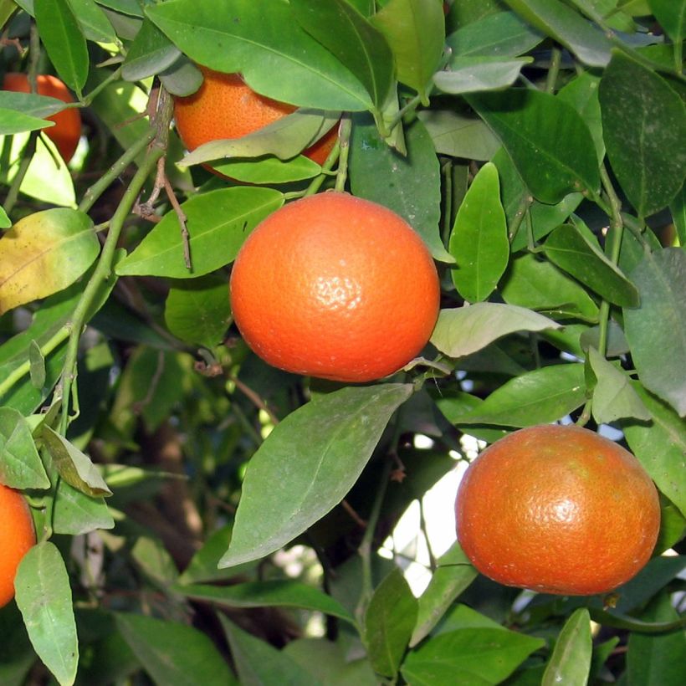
**In this image, is the ripe orange at (335, 289) narrower than 4 inches?**
yes

**Tell me the width of the glossy leaf at (308, 466) in the real world.**
1.2 inches

**Report the longest visible dimension of the glossy leaf at (308, 466).**
3.2 inches

